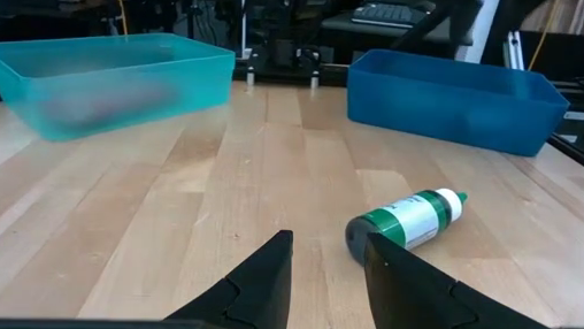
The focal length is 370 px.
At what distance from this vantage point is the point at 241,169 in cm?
36.6

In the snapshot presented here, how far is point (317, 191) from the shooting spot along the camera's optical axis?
13.33 inches

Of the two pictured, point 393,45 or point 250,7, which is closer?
point 393,45

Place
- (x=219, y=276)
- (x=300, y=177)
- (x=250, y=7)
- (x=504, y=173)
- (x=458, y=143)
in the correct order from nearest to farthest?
(x=219, y=276) → (x=300, y=177) → (x=504, y=173) → (x=458, y=143) → (x=250, y=7)

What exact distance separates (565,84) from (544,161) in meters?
0.384

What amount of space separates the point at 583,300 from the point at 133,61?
0.599 m

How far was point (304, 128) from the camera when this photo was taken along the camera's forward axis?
478mm

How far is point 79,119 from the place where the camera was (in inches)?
15.48

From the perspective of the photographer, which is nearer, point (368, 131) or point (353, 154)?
point (353, 154)

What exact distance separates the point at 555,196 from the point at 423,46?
21.62 inches

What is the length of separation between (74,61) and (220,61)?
0.205 metres

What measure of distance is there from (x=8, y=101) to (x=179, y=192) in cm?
28.4

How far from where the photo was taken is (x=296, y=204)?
0.318 metres

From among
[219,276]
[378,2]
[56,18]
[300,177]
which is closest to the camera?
[219,276]

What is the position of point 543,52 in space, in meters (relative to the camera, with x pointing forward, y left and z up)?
(2.956, -1.982, 0.882)

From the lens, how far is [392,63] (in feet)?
2.027

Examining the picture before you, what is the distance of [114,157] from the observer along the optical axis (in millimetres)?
367

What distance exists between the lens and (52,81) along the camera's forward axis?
35.9 cm

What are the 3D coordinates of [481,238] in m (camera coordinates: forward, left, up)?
(0.293, -0.151, -0.059)

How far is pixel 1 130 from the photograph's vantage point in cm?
40.1

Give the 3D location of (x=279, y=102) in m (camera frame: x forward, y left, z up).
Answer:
(0.562, 0.018, 0.091)

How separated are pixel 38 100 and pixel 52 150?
1.92 inches

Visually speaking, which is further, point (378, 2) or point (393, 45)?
point (378, 2)
